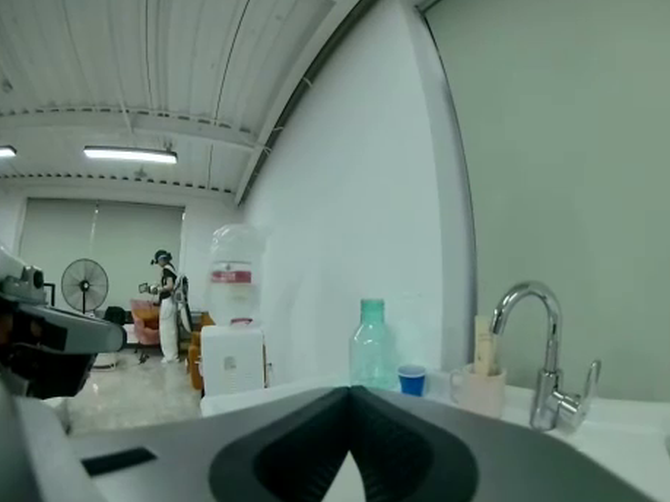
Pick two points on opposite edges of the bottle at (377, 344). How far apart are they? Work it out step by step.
Physical span: about 11.4 cm
Edge pixels: (349, 344), (393, 344)
Span in pixels = 393 - 349 = 44 px
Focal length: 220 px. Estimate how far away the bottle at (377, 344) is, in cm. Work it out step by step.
Distance = focal length * physical span / span in pixels = 220 * 11.4 / 44 = 57.0 cm
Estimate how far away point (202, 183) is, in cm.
343.4
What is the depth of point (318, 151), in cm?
121.4
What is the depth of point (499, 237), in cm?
54.3
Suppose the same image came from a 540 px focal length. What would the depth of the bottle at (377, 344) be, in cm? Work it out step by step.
Distance = focal length * physical span / span in pixels = 540 * 11.4 / 44 = 139.9 cm
